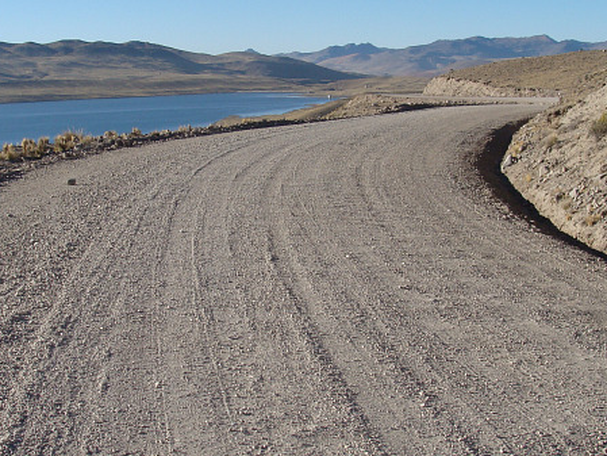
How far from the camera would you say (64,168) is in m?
17.4

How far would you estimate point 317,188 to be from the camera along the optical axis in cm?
1334

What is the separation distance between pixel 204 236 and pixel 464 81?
5098cm

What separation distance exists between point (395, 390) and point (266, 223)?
18.2 feet

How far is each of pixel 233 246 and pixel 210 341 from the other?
317cm

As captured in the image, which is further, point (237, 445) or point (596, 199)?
point (596, 199)

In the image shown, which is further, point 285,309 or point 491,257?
point 491,257

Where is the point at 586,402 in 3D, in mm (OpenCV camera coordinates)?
(1956, 1210, 5258)

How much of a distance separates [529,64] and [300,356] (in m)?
61.2

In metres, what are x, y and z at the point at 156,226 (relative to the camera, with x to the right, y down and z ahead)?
(-2.07, -0.02, 10.55)

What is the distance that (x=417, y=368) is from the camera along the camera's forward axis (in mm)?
5777

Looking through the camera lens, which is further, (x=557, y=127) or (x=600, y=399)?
(x=557, y=127)

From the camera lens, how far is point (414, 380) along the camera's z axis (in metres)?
5.55

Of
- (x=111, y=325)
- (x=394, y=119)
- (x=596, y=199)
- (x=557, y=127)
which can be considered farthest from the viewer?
(x=394, y=119)

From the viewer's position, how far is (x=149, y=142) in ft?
73.5

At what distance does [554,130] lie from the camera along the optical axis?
17745 millimetres

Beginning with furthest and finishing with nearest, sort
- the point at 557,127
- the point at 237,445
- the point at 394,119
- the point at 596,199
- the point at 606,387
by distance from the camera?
the point at 394,119, the point at 557,127, the point at 596,199, the point at 606,387, the point at 237,445

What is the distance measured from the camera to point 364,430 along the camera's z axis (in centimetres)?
479

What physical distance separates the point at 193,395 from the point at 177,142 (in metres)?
17.1

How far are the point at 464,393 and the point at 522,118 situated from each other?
69.8ft

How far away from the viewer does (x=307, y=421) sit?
4926 millimetres

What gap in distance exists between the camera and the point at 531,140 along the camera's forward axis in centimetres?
1815

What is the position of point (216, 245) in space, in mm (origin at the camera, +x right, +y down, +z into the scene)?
(-1096, 224, 9500)
